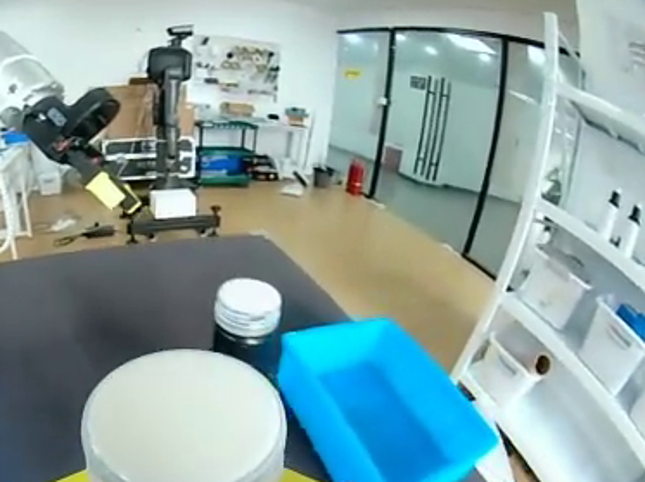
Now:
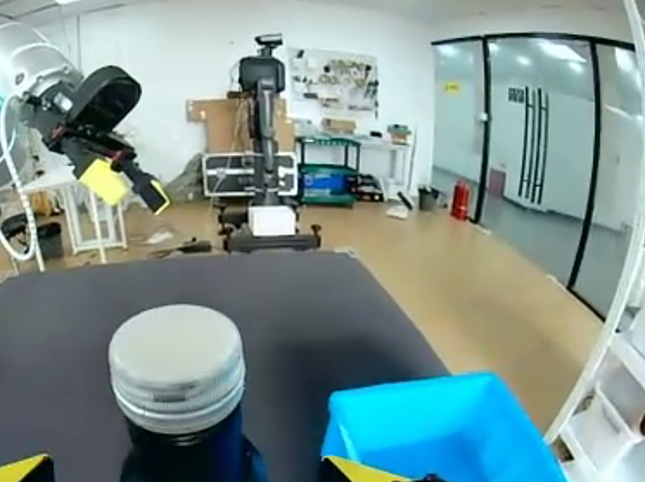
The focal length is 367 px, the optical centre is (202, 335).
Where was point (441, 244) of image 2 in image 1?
[337, 219]
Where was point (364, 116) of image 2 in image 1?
[262, 100]
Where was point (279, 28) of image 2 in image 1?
[190, 19]
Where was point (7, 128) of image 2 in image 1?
out of view
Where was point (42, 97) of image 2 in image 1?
[36, 109]
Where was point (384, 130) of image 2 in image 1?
[282, 113]
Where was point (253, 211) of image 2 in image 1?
[155, 195]
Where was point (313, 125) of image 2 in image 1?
[212, 109]
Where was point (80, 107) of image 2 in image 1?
[75, 123]
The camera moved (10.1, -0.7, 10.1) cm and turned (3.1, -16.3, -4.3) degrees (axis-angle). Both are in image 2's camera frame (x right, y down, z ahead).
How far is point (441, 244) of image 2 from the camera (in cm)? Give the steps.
Same point in image 1: (337, 219)
Lens distortion: too large to triangulate
Estimated depth ≈ 267.0 cm
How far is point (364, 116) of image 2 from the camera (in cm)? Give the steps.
Same point in image 1: (262, 100)
Lens distortion: too large to triangulate
Estimated depth ≈ 354.8 cm
